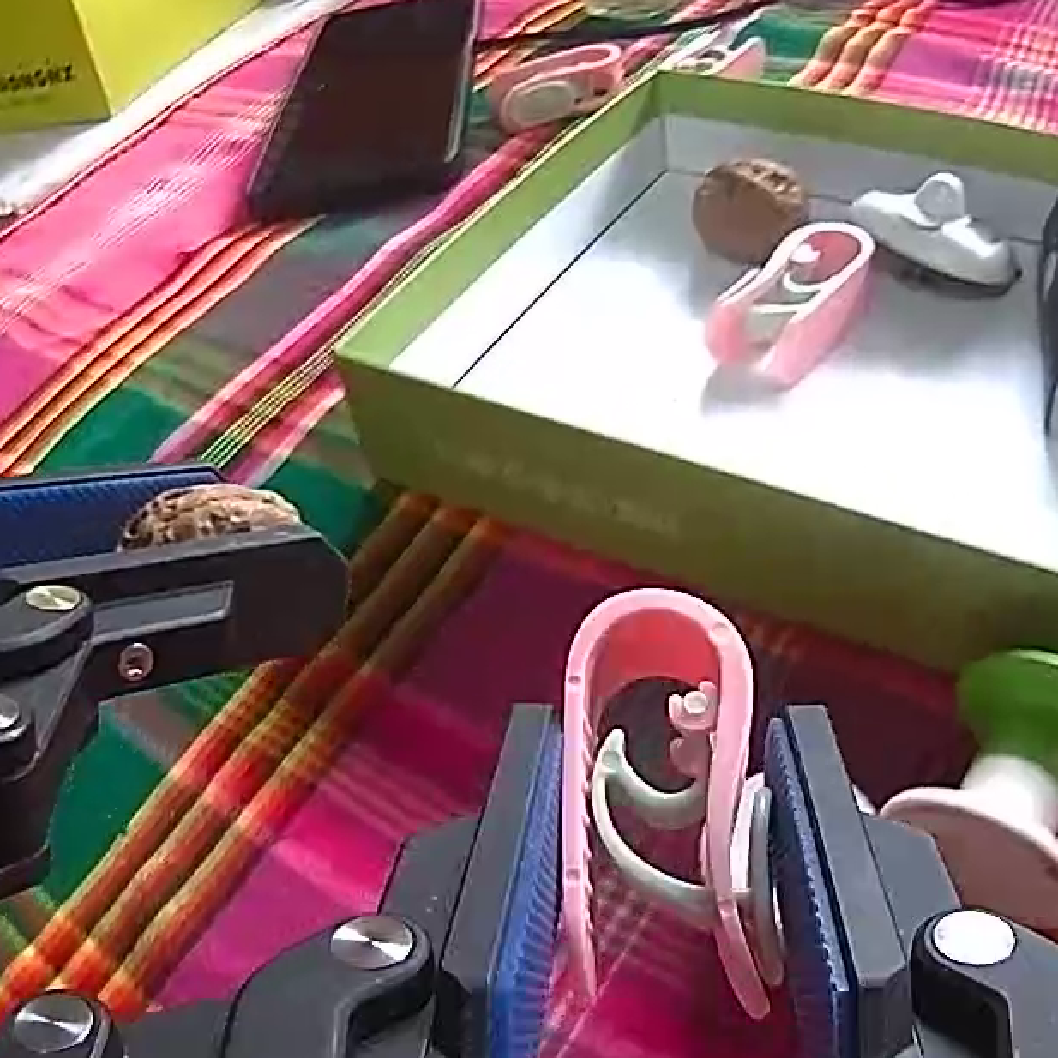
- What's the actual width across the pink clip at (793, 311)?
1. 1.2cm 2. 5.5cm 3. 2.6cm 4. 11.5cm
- 3
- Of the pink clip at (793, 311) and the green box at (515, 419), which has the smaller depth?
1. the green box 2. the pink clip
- 1
